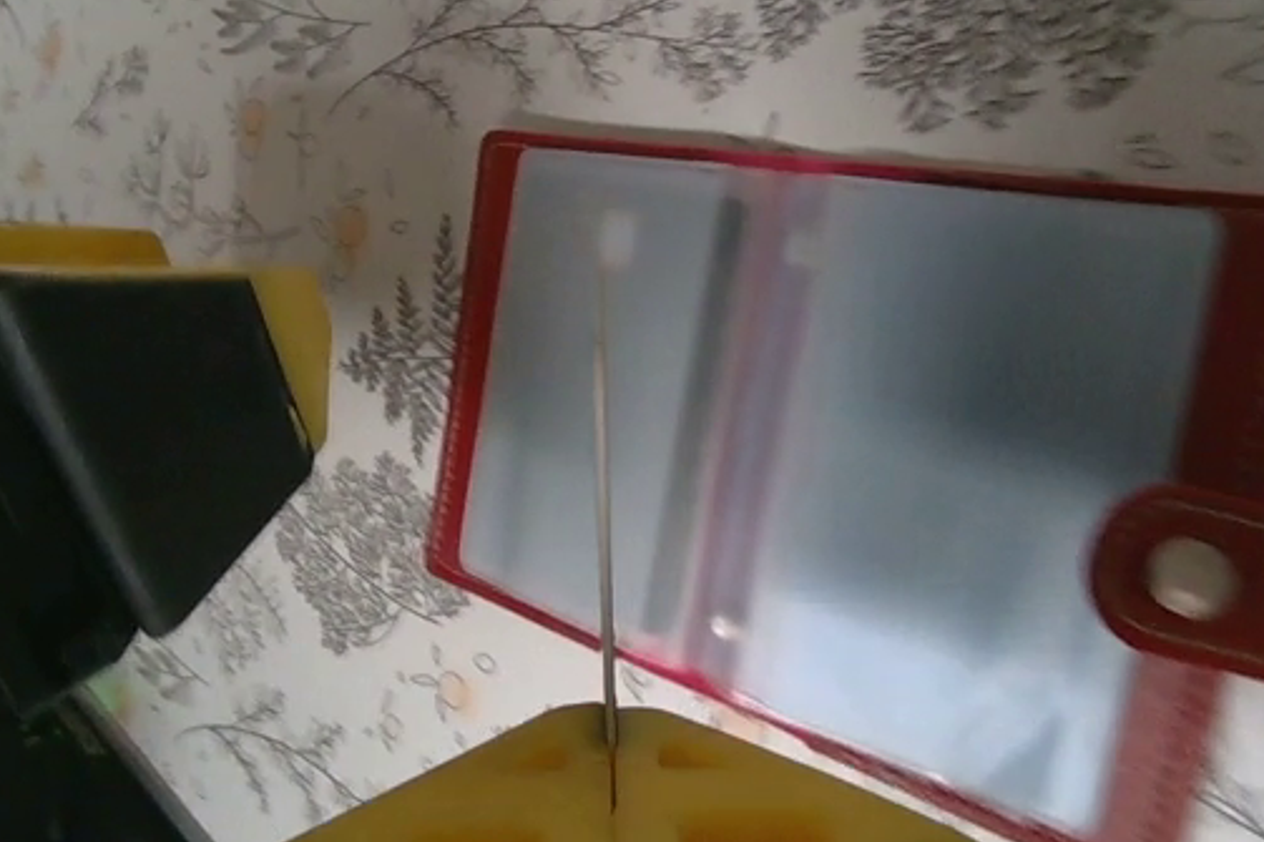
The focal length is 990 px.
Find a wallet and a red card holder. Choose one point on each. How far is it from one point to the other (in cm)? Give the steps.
Wallet: at (953, 421), depth ≈ 16.4 cm
Red card holder: at (1214, 571), depth ≈ 12.0 cm
Difference across the image ≈ 2.4 cm
Depth difference = 16.4 − 12.0 = 4.4 cm
Distance = √(difference across the image² + depth difference²) = √(2.4² + 4.4²) = 5.0 cm
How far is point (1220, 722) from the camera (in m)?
0.141
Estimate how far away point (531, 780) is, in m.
0.076
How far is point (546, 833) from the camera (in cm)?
6.9
